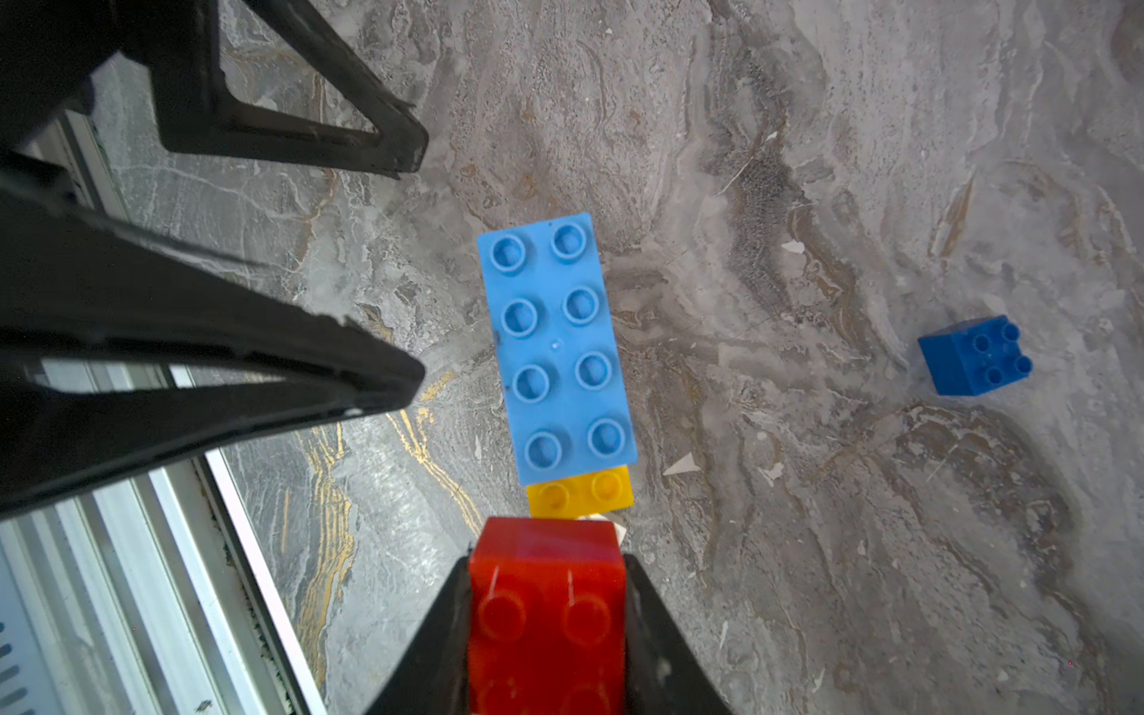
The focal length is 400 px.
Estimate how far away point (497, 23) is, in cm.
23.6
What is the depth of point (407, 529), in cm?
21.5
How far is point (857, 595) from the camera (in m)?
0.217
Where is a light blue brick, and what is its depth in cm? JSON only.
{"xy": [554, 338], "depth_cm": 10.8}
